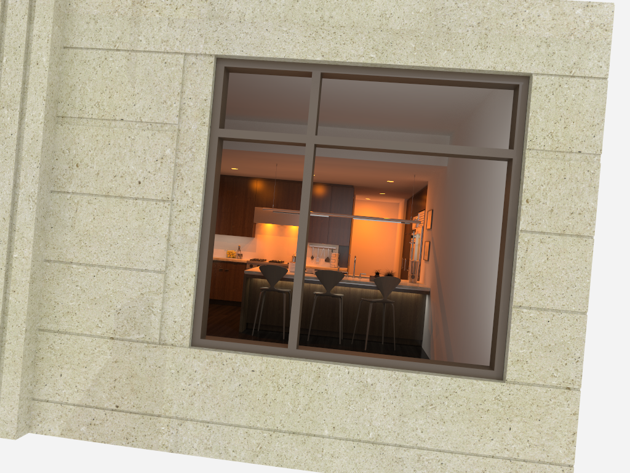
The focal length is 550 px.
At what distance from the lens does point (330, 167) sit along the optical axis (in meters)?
8.44

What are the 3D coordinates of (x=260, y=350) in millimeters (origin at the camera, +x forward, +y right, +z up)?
(4099, -409, -853)

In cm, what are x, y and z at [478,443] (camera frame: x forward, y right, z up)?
(387, 116, -147)

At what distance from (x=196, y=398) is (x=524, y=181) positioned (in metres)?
2.86

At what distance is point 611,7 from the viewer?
12.5 ft

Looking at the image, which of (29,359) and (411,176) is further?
(411,176)

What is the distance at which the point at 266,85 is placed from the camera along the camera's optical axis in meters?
5.61

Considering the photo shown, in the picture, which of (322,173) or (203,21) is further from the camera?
(322,173)

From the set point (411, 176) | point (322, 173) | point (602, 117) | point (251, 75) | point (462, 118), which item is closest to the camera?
point (602, 117)

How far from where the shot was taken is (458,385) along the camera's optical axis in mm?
3884

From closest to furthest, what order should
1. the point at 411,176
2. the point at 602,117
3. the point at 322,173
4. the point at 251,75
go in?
the point at 602,117 → the point at 251,75 → the point at 411,176 → the point at 322,173

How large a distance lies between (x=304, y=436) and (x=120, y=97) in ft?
9.46

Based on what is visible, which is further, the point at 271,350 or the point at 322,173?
the point at 322,173

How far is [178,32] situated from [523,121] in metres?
2.63

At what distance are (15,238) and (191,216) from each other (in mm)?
1314

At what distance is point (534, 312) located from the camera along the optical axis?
3.85 metres

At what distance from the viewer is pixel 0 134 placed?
4.10m

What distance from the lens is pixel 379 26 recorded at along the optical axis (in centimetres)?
395

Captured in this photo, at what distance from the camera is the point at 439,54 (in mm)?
3912

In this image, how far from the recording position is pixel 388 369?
3.97m

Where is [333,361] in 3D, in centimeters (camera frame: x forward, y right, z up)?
(405, 14, -92)

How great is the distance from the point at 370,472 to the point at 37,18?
414 centimetres

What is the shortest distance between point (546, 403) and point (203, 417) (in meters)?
2.46
